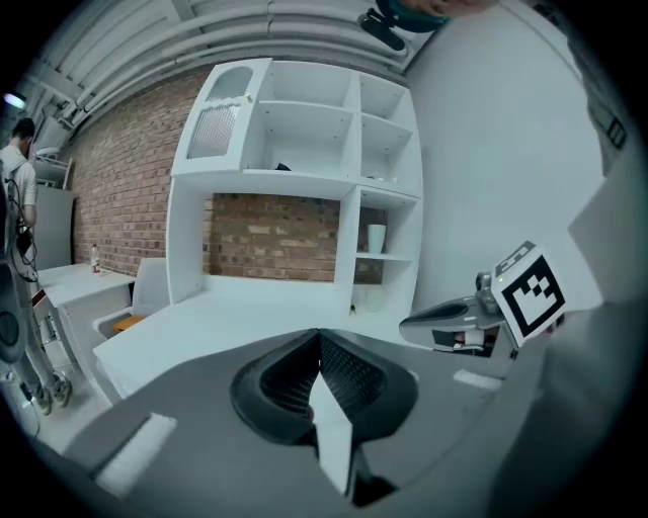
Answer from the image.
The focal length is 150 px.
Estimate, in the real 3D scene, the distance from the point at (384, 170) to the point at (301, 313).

about 0.854m

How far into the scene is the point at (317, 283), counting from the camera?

about 0.770m

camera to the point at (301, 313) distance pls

about 0.595m

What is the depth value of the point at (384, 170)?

about 0.758m

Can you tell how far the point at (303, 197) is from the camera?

about 0.794m

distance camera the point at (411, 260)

about 0.578m

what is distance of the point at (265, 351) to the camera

about 0.073m

